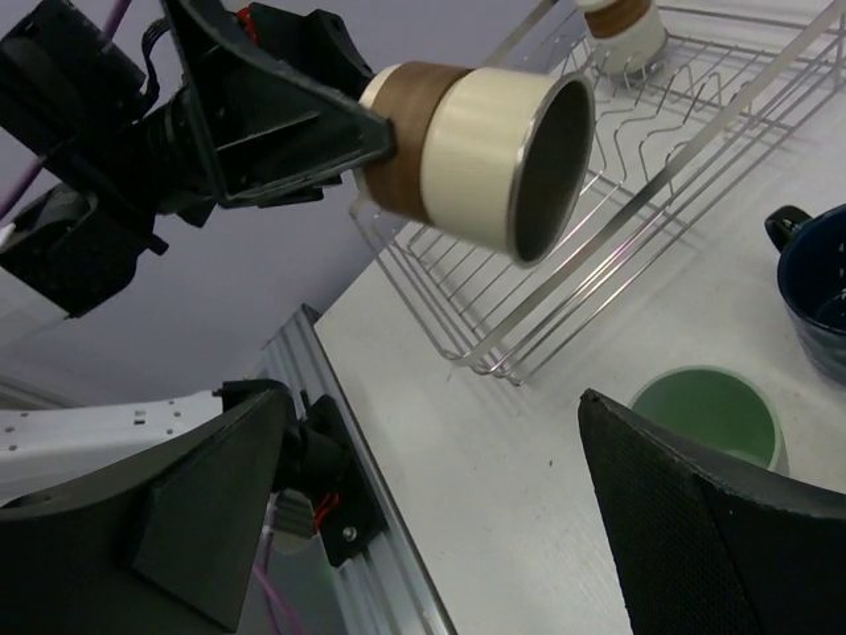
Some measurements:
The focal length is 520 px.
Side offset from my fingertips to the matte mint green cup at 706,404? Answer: right: 16.3 centimetres
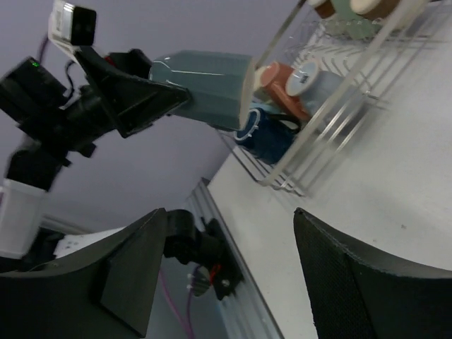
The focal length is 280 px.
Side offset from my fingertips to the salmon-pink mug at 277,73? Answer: right: 8.0 centimetres
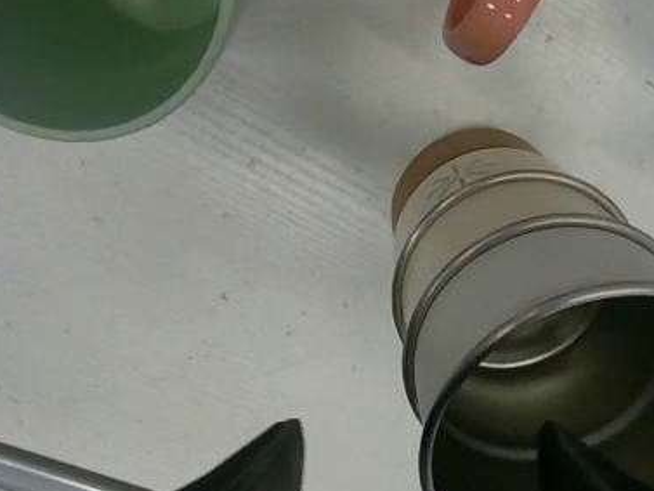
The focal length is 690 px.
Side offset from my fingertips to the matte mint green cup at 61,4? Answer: left: 10.8 centimetres
